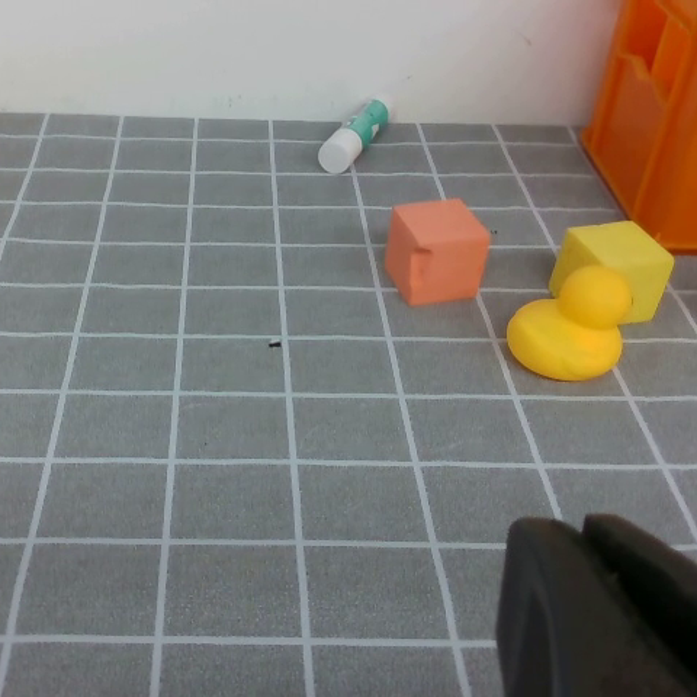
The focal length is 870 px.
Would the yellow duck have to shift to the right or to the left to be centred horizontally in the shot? left
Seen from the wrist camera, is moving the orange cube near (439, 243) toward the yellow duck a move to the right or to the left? right
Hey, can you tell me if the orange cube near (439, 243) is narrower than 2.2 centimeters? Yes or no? No.
